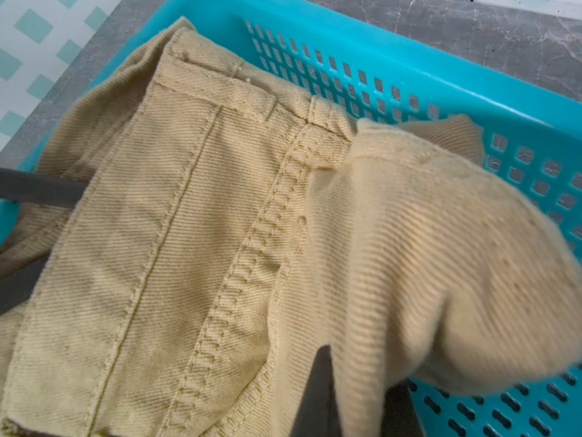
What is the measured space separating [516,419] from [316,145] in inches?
6.49

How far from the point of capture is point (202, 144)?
0.546 feet

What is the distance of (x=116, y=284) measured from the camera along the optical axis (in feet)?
0.515

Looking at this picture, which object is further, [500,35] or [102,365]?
[500,35]

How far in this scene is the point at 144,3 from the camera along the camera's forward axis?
0.468 meters

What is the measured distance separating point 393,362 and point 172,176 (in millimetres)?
132

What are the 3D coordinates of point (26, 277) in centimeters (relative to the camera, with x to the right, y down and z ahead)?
(-10.7, 2.1, 16.3)

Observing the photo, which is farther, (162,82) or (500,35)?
(500,35)

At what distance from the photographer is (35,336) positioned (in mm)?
157

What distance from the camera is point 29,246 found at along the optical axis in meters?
0.183

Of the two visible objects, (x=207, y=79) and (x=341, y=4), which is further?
(x=341, y=4)

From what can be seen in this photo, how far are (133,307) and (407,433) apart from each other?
0.129 meters

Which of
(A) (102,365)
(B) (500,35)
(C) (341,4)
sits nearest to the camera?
(A) (102,365)

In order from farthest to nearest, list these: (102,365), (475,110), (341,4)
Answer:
(341,4) → (102,365) → (475,110)

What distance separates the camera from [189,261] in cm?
16.4

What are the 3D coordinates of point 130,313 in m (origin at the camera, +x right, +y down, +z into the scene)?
(-0.065, 0.036, 0.157)

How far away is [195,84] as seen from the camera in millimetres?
168

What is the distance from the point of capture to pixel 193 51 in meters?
0.170

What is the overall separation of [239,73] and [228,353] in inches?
4.92

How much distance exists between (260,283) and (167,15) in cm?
18.1

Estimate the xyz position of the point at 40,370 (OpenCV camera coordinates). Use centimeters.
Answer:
(-9.7, 5.5, 15.8)

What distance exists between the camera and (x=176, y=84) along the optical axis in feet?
0.559

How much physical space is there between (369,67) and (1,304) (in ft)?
0.609
